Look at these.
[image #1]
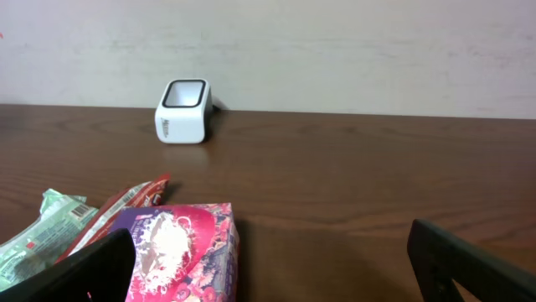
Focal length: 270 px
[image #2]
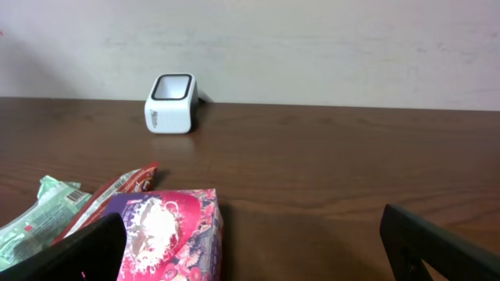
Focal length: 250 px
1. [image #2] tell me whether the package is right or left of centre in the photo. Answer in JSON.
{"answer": "left"}
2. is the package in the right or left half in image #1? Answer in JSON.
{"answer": "left"}
